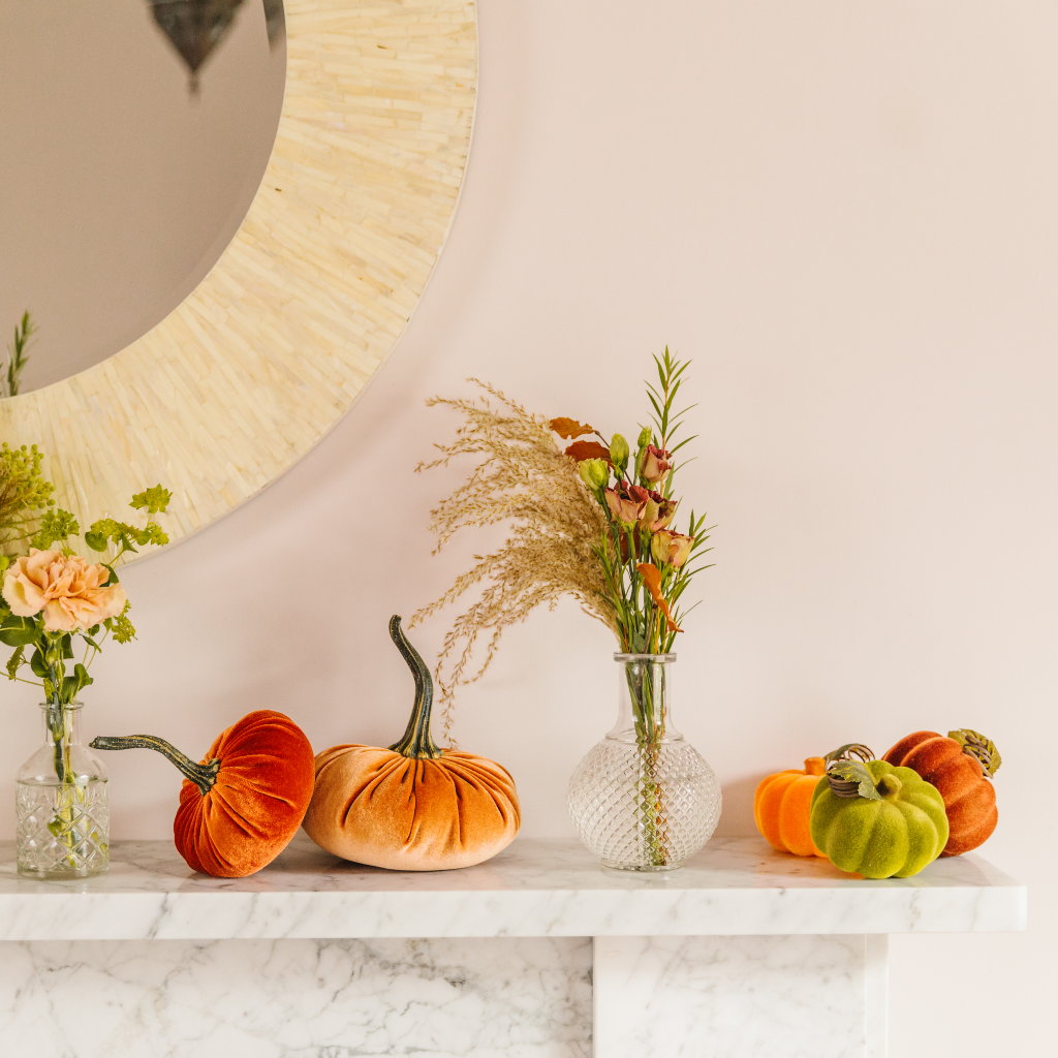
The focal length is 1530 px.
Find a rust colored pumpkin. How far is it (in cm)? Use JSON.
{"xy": [410, 796], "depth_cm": 100.5}
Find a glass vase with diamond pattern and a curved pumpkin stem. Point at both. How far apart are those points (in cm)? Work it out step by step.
Glass vase with diamond pattern: pixel (645, 779), depth ≈ 101.3 cm
Curved pumpkin stem: pixel (423, 701), depth ≈ 104.5 cm
Offset across the image ≈ 15.7 cm
Depth offset = 104.5 − 101.3 = 3.2 cm
Straight-line distance = √(offset across the image² + depth offset²) = √(15.7² + 3.2²) = 16.0 cm
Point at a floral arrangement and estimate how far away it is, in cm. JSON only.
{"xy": [568, 523], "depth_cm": 103.7}
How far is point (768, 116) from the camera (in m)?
1.137
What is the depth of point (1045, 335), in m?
1.136
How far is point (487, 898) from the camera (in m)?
0.974
